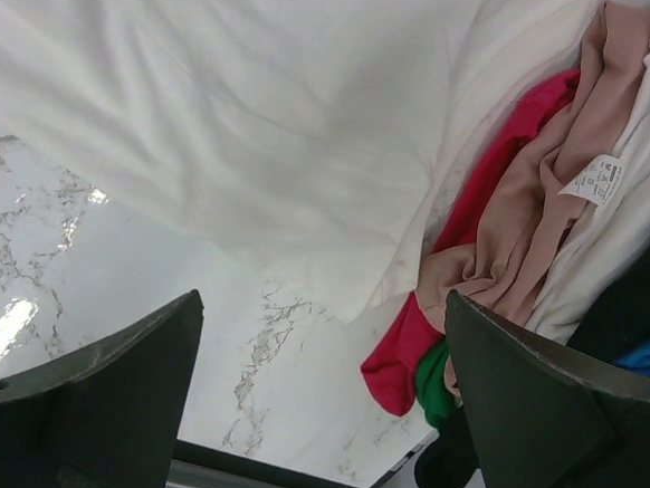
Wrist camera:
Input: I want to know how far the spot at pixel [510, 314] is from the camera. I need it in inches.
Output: approximately 8.8 in
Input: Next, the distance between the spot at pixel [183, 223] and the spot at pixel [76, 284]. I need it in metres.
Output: approximately 0.061 m
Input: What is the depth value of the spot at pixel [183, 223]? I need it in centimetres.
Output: approximately 21.2 cm
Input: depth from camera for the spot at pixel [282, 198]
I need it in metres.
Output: approximately 0.214 m
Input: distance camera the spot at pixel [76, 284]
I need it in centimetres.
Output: approximately 21.3 cm
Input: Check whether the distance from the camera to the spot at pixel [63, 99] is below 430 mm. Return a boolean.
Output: true
